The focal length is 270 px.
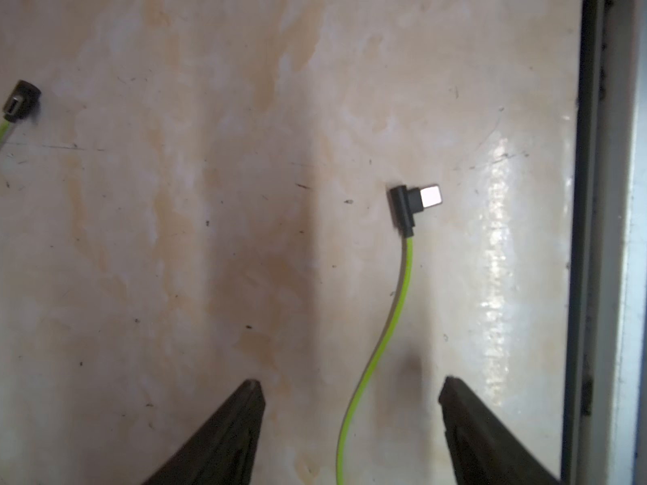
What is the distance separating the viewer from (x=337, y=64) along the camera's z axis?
114 millimetres

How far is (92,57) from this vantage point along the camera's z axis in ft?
0.468

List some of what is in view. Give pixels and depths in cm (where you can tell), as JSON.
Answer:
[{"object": "angled dark plug", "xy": [409, 205], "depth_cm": 10.9}, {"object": "yellow-green cable", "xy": [400, 304]}]

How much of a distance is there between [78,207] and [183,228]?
0.200 feet

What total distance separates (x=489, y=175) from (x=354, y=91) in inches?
2.55

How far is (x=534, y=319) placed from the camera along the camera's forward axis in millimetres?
105

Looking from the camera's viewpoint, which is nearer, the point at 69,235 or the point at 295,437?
the point at 295,437

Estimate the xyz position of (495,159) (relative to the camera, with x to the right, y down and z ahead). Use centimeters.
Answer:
(6.9, -3.1, 10.3)

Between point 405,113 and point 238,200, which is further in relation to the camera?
point 238,200

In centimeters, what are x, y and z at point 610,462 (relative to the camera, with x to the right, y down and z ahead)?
(11.8, 8.5, 10.1)

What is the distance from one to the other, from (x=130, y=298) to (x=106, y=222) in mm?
39

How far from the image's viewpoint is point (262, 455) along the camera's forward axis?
0.143 m

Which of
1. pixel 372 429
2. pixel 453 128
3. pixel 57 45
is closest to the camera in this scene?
pixel 453 128

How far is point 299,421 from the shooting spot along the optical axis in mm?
136

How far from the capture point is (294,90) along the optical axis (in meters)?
0.120

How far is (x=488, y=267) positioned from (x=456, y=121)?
0.058 meters

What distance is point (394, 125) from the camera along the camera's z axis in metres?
0.111

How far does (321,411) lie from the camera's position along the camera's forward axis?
0.132 meters
